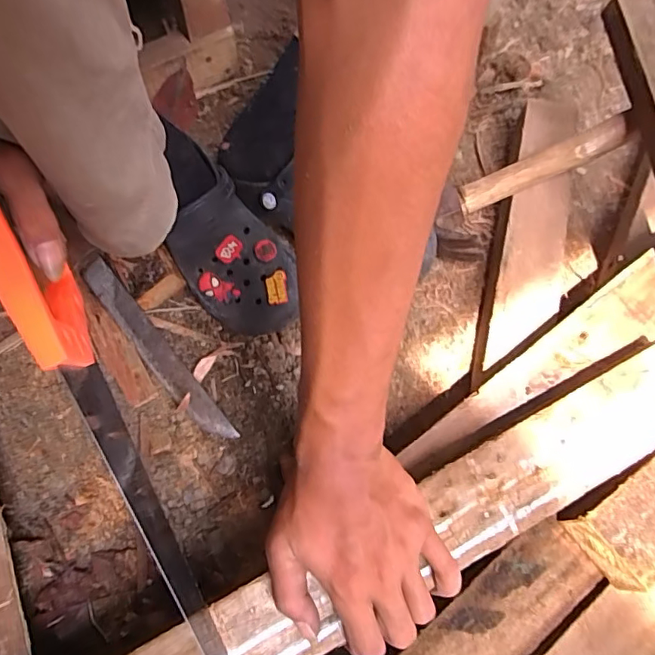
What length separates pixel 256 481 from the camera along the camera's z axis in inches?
18.28

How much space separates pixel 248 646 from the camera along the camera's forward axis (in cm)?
30.1

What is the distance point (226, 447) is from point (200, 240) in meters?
0.20

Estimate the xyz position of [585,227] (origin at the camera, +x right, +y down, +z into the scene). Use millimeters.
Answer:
(266, -101, 577)

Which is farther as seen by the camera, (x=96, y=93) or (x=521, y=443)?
(x=521, y=443)

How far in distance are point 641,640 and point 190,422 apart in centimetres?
40.3

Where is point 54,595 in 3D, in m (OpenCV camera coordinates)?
(-0.231, 0.226, 0.388)

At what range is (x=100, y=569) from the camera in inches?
16.09

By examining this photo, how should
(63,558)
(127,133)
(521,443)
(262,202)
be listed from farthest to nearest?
(262,202), (63,558), (521,443), (127,133)

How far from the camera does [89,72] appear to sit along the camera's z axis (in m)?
0.26

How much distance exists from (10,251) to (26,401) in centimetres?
28.5

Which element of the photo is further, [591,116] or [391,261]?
[591,116]

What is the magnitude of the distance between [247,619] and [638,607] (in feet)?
0.94

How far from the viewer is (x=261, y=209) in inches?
20.13

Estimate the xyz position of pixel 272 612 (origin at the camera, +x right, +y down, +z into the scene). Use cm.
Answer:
(-3.6, 18.3, 30.8)

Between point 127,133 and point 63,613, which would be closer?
point 127,133

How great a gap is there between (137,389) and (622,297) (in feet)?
1.44

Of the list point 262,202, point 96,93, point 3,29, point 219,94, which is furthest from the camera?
point 219,94

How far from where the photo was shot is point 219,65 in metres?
0.62

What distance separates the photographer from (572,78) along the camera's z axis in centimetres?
67.0

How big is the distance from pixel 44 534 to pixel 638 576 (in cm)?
46.6

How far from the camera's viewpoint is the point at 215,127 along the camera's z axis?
618 millimetres

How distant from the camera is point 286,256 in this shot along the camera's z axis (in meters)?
0.50
